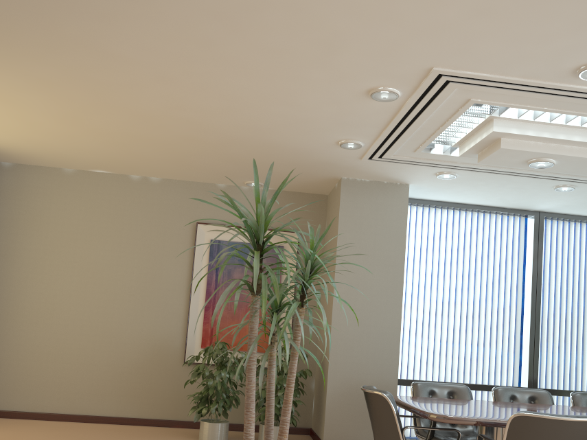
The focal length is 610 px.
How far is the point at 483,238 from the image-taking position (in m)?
7.78

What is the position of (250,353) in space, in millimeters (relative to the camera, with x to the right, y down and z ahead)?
(-194, 607, 2707)

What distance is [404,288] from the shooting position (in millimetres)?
7584

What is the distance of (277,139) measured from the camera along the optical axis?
578 cm

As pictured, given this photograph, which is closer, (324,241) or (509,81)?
(509,81)

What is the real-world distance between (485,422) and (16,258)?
5724 mm

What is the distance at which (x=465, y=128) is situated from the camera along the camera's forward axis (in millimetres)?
5259

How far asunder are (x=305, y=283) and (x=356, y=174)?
418 centimetres

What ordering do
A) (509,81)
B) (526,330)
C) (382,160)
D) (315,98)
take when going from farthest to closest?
(526,330)
(382,160)
(315,98)
(509,81)

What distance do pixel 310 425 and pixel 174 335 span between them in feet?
6.63

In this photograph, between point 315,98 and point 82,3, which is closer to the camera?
point 82,3

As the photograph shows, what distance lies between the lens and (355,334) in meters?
6.64

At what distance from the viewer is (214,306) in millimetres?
7404

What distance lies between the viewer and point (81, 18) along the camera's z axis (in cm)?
381

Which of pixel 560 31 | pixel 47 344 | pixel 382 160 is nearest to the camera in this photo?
pixel 560 31

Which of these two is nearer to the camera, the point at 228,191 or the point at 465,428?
the point at 465,428

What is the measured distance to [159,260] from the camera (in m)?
7.48

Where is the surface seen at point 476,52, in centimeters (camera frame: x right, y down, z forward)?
(112, -102, 382)

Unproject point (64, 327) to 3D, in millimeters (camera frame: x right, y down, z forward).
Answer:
(-2746, 1294, 7211)

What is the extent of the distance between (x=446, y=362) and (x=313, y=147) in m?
3.38

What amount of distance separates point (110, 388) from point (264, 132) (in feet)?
12.3

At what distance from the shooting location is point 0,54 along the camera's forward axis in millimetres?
4418

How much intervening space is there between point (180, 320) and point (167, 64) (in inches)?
151
